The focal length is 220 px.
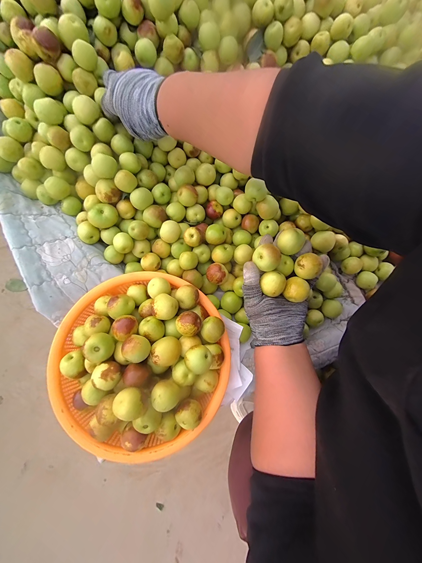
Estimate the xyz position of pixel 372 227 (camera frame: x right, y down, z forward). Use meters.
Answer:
(0.152, -0.051, 0.205)

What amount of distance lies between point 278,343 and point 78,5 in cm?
61.5

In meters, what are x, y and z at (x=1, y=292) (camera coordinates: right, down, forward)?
(-0.789, 0.043, 0.821)

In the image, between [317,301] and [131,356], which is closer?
[131,356]

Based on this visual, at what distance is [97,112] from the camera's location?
0.37 meters

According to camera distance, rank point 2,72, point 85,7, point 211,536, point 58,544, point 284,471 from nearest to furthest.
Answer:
1. point 284,471
2. point 85,7
3. point 2,72
4. point 211,536
5. point 58,544

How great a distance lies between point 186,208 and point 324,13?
44.5 cm

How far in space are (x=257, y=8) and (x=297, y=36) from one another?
0.299 ft

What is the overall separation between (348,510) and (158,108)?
444 millimetres

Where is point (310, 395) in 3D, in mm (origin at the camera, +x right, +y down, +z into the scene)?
(120, 138, 265)

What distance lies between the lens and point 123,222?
16.22 inches

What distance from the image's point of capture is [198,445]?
795mm

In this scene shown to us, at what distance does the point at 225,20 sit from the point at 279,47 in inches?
4.59

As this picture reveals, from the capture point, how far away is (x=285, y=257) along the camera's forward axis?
31.8 cm

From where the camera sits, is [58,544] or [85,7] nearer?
[85,7]

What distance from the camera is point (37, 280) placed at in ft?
1.17

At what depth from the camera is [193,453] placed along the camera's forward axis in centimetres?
77.8

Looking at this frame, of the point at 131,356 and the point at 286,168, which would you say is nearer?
the point at 286,168

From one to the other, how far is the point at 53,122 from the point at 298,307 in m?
0.50

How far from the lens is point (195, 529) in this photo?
699 millimetres

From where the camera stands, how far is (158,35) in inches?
15.18

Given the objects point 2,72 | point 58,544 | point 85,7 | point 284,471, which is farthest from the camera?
point 58,544

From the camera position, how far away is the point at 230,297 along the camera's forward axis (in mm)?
410
